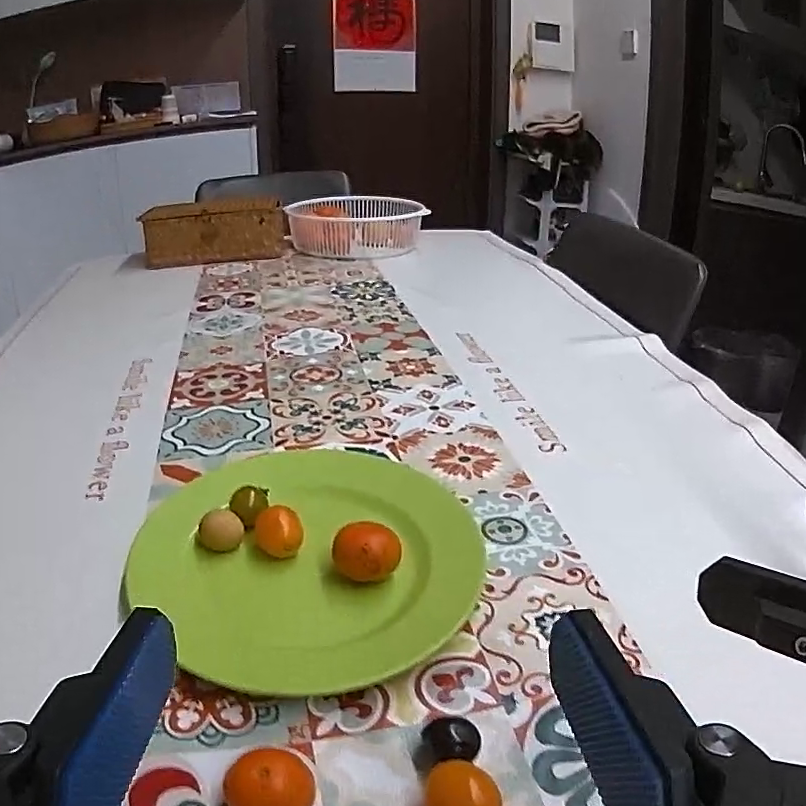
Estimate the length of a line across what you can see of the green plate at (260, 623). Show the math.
Real size ≈ 21.1 cm
Edges: (125, 583), (484, 562)
Size in the image = √((484 - 125)² + (583 - 562)²) = 360 px
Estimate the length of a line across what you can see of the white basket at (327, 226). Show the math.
Real size ≈ 22.7 cm
Edges: (289, 227), (418, 227)
Size in the image = 418 - 289 = 129 px
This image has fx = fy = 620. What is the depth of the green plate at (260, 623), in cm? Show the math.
Depth = focal length · real size / size in the image = 620 · 21.1 / 360 = 36.3 cm
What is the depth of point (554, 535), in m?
0.401
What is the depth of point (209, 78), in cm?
180.5
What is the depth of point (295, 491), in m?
0.430
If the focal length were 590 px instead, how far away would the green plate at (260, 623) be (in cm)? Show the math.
Depth = focal length · real size / size in the image = 590 · 21.1 / 360 = 34.6 cm
